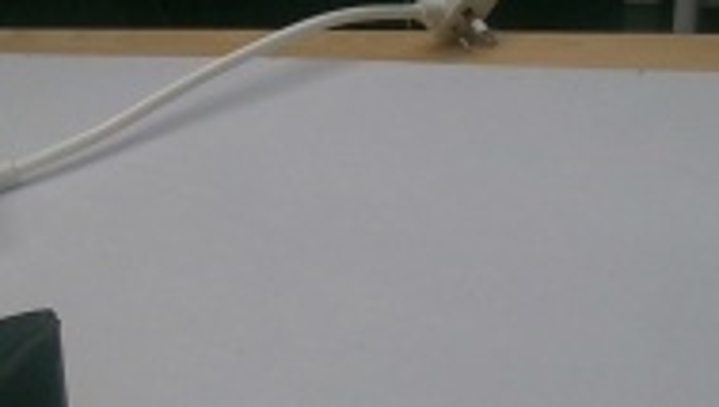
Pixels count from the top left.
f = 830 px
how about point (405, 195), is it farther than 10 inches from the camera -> Yes.
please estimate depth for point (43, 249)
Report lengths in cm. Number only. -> 32.3
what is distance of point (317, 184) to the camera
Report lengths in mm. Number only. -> 342
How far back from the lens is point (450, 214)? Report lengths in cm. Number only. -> 30.7
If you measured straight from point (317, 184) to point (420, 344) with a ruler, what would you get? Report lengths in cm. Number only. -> 11.4
